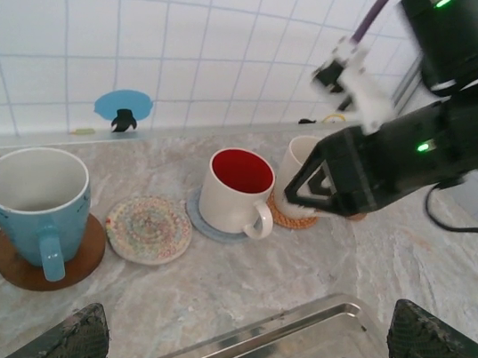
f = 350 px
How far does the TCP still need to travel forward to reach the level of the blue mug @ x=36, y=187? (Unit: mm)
236 millimeters along the approach axis.

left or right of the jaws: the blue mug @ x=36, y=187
Left for the blue mug @ x=36, y=187.

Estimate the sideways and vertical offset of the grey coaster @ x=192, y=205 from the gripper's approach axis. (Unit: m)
The sideways and vertical offset from the gripper's axis to the grey coaster @ x=192, y=205 is 0.073 meters left and 0.154 meters down.

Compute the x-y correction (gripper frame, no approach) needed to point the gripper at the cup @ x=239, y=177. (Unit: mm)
To line the gripper up with the cup @ x=239, y=177 in its own frame, it should move 8 millimeters left and 116 millimeters down.

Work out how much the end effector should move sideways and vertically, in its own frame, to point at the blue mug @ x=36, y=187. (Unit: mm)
Aligning the claw with the blue mug @ x=36, y=187 in gripper coordinates takes 206 millimeters left and 72 millimeters down.

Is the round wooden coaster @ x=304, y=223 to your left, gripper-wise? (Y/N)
N.

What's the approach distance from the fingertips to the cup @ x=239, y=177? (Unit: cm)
Around 36.4 centimeters forward.

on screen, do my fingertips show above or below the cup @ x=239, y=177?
The fingertips appear below the cup @ x=239, y=177 in the shot.

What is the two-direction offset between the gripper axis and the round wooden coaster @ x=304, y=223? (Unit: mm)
Move the gripper 87 millimeters right and 195 millimeters down.

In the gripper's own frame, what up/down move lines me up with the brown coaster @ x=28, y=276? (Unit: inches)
In the gripper frame, the vertical correction needed to align with the brown coaster @ x=28, y=276 is 6.1 inches down.

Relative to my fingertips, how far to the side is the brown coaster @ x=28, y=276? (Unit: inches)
Just about 8.6 inches left.

